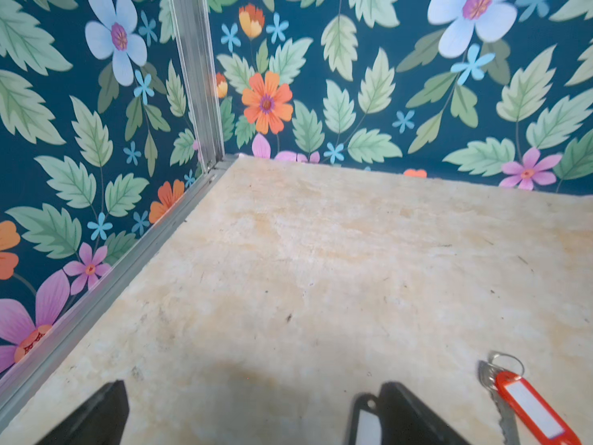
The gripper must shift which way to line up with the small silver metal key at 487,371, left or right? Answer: Right, no doubt.
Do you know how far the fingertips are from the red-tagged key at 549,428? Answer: I estimate 20.4 centimeters.
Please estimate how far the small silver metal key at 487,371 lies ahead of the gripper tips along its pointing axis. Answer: About 7.2 centimeters, forward only.
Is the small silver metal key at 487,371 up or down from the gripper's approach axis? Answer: Move the gripper down.
